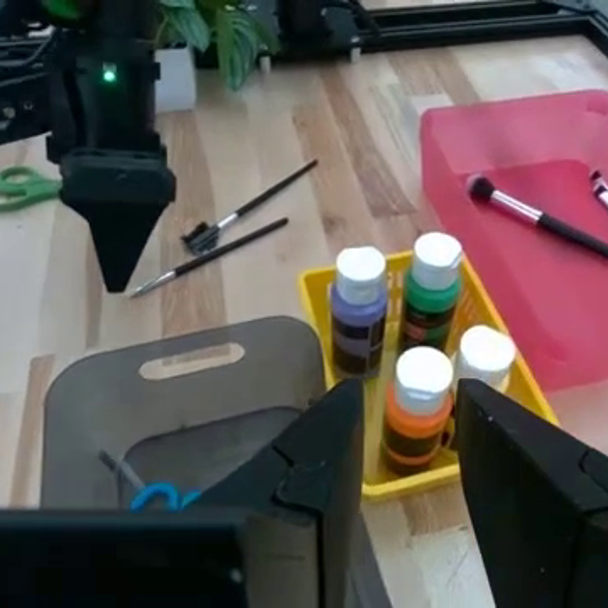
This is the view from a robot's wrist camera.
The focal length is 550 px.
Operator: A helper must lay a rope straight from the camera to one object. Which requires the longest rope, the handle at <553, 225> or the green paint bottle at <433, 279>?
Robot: the handle
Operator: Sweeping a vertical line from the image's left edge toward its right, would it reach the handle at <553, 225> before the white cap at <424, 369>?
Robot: no
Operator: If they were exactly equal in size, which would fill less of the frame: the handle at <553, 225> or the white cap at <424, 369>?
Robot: the handle
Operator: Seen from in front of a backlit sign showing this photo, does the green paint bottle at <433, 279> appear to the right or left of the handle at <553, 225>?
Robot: left
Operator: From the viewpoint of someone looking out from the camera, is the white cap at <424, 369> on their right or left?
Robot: right
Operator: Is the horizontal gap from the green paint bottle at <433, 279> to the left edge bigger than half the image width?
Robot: yes
